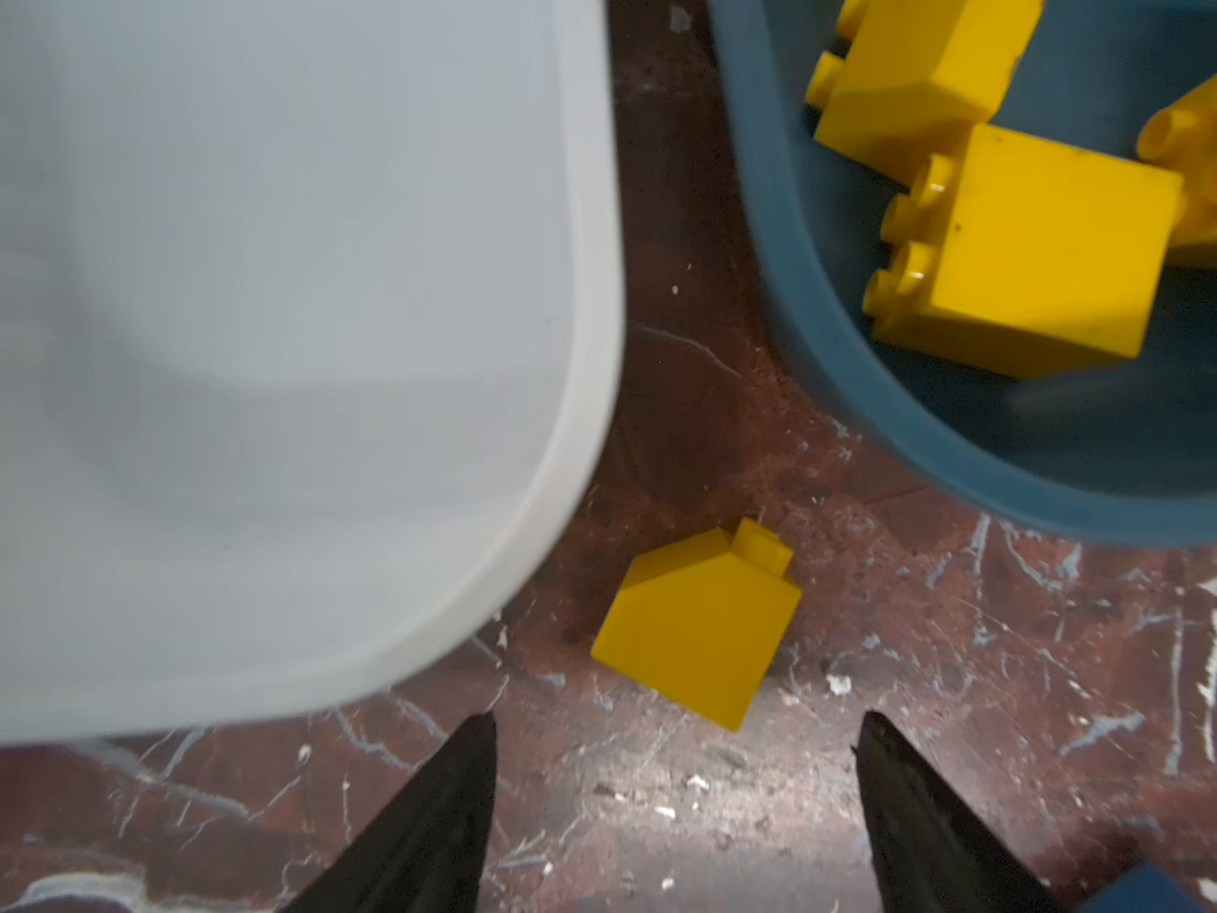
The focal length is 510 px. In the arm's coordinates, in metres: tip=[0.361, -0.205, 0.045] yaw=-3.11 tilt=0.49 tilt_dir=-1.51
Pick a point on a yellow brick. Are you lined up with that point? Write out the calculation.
Yellow brick: at (1024, 230)
Where the gripper would land: (672, 674)
Gap right in the picture ≈ 0.065 m
Gap up in the picture ≈ 0.088 m
Picture right, in the arm's axes = (cos(yaw), sin(yaw)) = (cos(-3.11), sin(-3.11)) = (-1.000, -0.032)
Picture up, in the arm's axes = (-sin(yaw), cos(yaw)) = (0.032, -1.000)
Move = gap right × picture right + gap up × picture up = 0.065 × (-1.000, -0.032) + 0.088 × (0.032, -1.000) = (-0.062, -0.090) m
Goal = tip + move = (0.361, -0.205) + (-0.062, -0.090) = (0.299, -0.295) m
Distance to move = √((-0.062)² + (-0.090)²) = 0.109 m
Lined up (within 0.02 m)? 0.109 ≥ 0.02, so no
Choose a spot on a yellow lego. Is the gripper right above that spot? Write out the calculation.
Yellow lego: at (705, 600)
Where the gripper would land: (672, 674)
Gap right in the picture ≈ 0.007 m
Gap up in the picture ≈ 0.025 m
Picture right, in the arm's axes = (cos(yaw), sin(yaw)) = (cos(-3.11), sin(-3.11)) = (-1.000, -0.032)
Picture up, in the arm's axes = (-sin(yaw), cos(yaw)) = (0.032, -1.000)
Move = gap right × picture right + gap up × picture up = 0.007 × (-1.000, -0.032) + 0.025 × (0.032, -1.000) = (-0.006, -0.025) m
Goal = tip + move = (0.361, -0.205) + (-0.006, -0.025) = (0.355, -0.230) m
Distance to move = √((-0.006)² + (-0.025)²) = 0.026 m
Lined up (within 0.02 m)? 0.026 ≥ 0.02, so no
